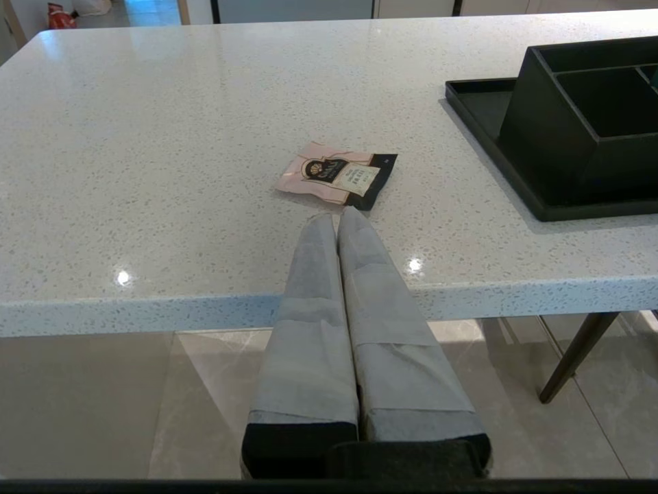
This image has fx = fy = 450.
**Need to know the nearer one: the spot at (357,112) or the spot at (550,158).**
the spot at (550,158)

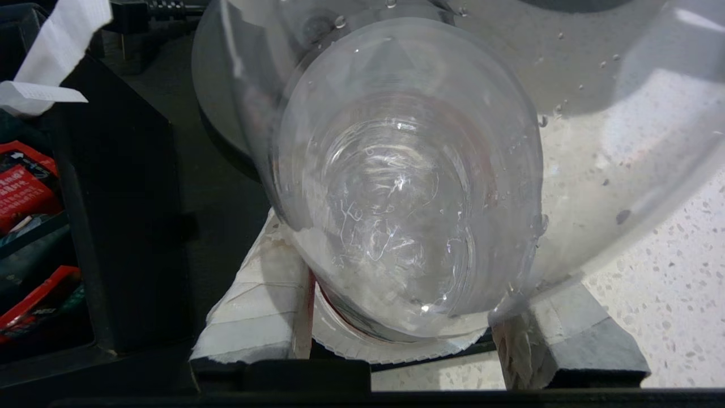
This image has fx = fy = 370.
**Need to know the nearer one: the spot at (90,284) or the spot at (231,115).**
the spot at (90,284)

